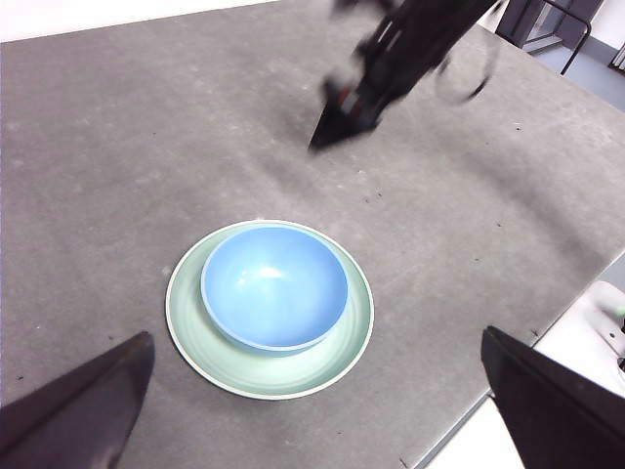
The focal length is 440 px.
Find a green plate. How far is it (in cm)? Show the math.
Pixel: (356, 315)
Edge pixels: (165, 310), (373, 310)
Size in the image = 373 - 165 = 208 px
Real size ≈ 20.5 cm
Distance = focal length · real size / size in the image = 440 · 20.5 / 208 = 43.4 cm
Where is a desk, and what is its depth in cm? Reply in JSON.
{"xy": [116, 166], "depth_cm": 53.9}
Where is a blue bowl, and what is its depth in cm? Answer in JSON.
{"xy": [275, 286], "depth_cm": 46.3}
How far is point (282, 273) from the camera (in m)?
0.469
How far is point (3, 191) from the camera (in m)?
0.485
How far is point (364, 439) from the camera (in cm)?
38.8
